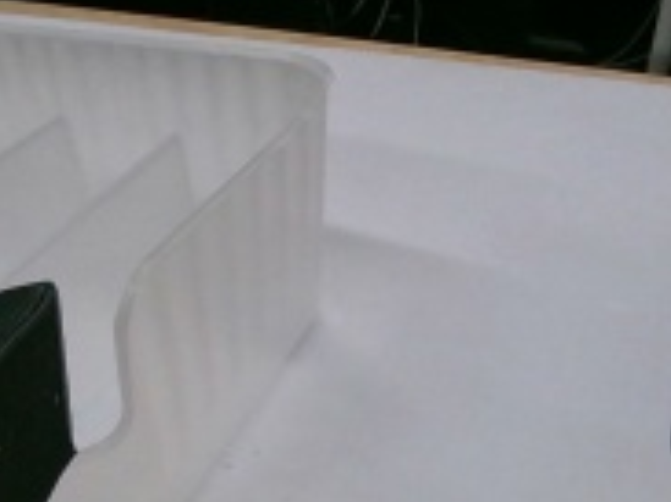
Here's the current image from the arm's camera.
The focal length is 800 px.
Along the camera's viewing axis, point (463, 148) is 38.6 cm out.
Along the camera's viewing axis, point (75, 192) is 30.2 cm out.
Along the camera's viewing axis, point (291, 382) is 26.1 cm out.
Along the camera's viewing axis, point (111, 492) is 18.6 cm out.
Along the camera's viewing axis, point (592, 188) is 35.1 cm out.
